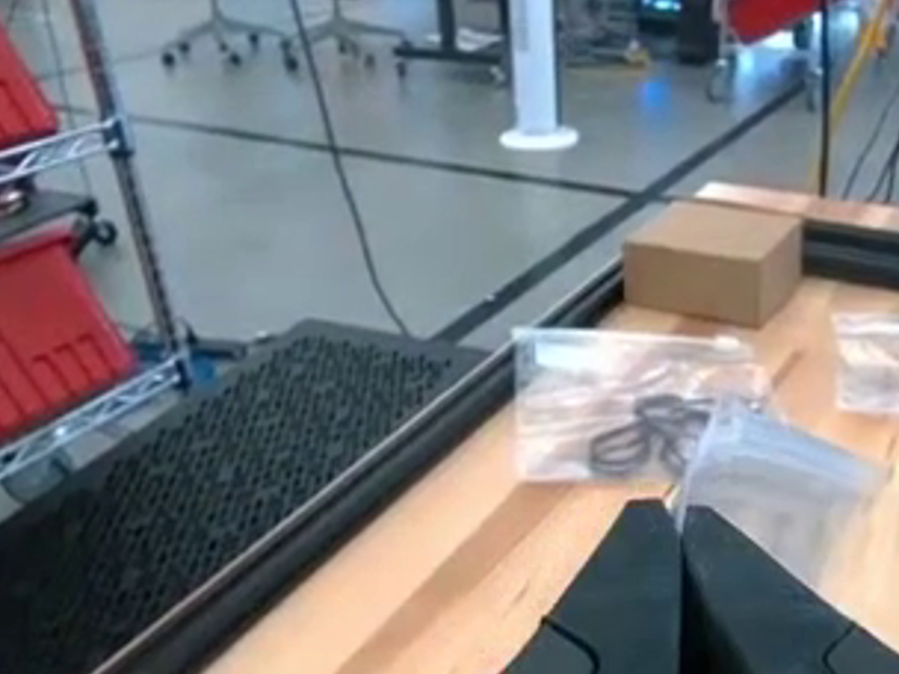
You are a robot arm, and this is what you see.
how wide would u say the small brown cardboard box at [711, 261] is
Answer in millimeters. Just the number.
135
